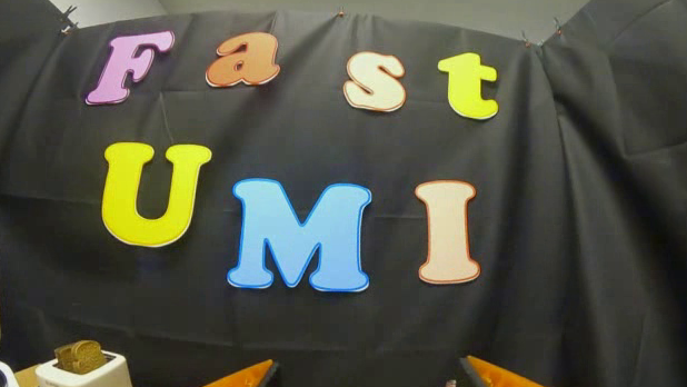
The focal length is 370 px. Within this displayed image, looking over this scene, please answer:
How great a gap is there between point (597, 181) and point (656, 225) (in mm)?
263

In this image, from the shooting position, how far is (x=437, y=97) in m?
1.09

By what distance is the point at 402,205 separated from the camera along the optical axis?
3.180 ft

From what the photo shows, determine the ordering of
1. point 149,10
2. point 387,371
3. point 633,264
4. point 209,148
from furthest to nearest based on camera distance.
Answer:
1. point 149,10
2. point 209,148
3. point 387,371
4. point 633,264

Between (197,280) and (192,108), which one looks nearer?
(197,280)

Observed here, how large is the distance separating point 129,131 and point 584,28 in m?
1.55

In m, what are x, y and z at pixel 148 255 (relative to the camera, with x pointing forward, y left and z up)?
(0.871, 0.541, -0.183)

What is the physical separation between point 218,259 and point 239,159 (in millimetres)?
312

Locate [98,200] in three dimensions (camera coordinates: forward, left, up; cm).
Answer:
(87.6, 72.4, -1.2)

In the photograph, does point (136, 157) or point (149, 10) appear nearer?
point (136, 157)

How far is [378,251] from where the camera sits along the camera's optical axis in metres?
0.93

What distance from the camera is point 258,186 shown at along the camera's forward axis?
0.95 meters

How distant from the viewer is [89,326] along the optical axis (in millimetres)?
791

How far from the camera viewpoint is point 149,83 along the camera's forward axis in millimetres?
985

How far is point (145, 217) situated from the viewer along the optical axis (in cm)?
89.2

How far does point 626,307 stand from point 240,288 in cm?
96.1

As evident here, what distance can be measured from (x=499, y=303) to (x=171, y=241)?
0.93 meters

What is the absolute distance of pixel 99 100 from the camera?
0.95 meters

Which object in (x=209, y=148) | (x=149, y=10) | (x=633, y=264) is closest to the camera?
(x=633, y=264)

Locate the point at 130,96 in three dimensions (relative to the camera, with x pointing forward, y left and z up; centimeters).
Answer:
(96.7, 68.7, 36.0)

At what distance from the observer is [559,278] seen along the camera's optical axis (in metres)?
0.82

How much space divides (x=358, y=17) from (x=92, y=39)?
105.1 cm
